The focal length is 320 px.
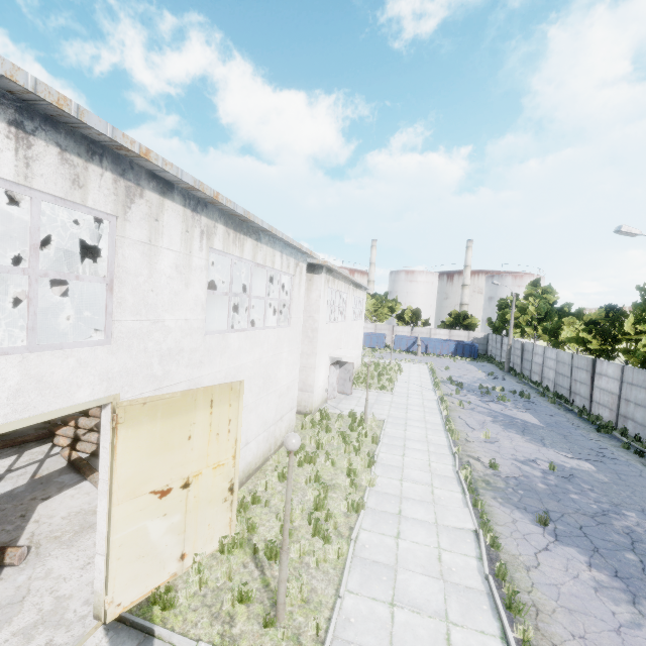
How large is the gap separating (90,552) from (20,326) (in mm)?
16758

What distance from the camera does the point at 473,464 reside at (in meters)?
12.7

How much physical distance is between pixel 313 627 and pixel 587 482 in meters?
11.9

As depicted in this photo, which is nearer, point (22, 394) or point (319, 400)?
point (22, 394)

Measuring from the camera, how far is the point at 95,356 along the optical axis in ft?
16.5

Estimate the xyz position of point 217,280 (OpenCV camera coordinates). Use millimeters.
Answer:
(-4983, -2026, 15258)

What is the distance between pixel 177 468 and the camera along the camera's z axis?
6.35 metres

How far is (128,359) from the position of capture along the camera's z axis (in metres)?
5.64

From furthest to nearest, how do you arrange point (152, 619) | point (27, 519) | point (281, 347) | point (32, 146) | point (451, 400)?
point (451, 400) > point (281, 347) > point (27, 519) > point (152, 619) > point (32, 146)

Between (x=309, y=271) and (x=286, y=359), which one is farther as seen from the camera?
(x=309, y=271)

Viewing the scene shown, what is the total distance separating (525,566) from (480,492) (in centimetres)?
322

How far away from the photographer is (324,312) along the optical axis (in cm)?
1781

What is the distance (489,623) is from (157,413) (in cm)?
743

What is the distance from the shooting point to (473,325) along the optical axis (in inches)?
2181

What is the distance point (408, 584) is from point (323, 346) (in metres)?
12.2

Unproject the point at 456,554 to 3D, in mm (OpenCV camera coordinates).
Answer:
(3274, 5670, 7906)

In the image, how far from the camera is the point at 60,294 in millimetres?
17938

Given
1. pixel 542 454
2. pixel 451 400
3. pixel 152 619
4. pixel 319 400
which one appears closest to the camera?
pixel 152 619

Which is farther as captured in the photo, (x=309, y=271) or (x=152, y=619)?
(x=309, y=271)

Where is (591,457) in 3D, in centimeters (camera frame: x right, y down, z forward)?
(1192, 597, 1431)

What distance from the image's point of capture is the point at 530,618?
6.34 m

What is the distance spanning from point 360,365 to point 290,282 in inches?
751

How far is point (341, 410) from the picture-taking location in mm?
18562
